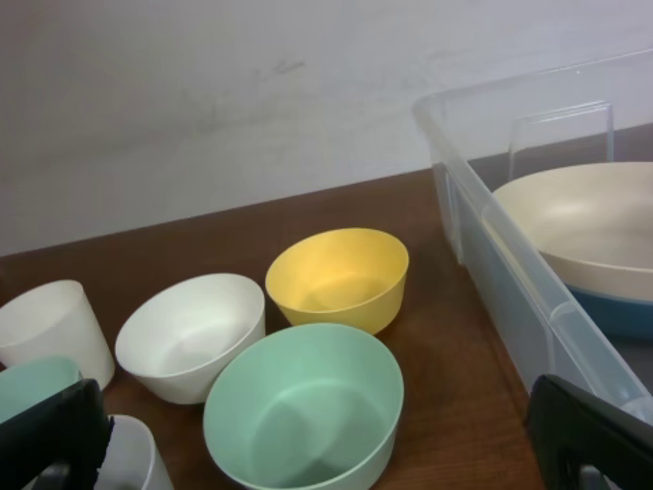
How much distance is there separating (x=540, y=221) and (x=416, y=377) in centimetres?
19.8

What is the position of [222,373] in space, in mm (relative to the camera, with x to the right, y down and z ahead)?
(-66, 82, 281)

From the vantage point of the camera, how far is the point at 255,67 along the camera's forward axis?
1.809 feet

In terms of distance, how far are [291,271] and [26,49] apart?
1.500ft

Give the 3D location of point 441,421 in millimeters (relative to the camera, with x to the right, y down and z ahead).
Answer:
(73, 111, 278)

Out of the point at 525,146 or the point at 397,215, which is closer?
the point at 525,146

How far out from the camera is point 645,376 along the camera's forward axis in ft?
0.888

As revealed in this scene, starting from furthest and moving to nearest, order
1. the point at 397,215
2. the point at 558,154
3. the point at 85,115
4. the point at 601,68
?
1. the point at 85,115
2. the point at 397,215
3. the point at 558,154
4. the point at 601,68

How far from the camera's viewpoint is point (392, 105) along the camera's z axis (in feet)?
1.890

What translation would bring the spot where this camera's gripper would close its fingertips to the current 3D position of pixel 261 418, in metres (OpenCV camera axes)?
(-0.042, 0.084, 0.205)

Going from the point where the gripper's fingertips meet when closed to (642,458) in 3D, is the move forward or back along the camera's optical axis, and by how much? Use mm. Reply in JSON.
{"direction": "back", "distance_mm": 31}

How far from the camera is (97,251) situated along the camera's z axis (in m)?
0.618

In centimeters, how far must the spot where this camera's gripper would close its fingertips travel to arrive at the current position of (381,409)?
20.2

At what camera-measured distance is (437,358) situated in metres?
0.323

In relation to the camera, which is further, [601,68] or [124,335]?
[601,68]

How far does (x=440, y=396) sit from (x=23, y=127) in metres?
0.621

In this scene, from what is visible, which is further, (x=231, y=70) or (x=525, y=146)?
(x=231, y=70)

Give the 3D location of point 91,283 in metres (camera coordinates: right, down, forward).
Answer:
(-0.289, 0.048, 0.538)

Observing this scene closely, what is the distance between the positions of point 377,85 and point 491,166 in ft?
0.661

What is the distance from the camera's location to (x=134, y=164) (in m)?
0.611

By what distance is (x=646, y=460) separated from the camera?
0.207 feet

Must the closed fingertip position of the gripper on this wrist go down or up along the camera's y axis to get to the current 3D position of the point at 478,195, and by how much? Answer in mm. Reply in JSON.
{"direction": "up", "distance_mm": 62}

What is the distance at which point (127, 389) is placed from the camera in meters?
0.361

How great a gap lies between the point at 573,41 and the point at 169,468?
24.58 inches

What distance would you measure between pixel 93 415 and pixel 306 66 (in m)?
0.530

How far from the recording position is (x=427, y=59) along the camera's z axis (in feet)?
1.804

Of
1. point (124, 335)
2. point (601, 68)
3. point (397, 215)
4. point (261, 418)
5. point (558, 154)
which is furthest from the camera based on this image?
point (397, 215)
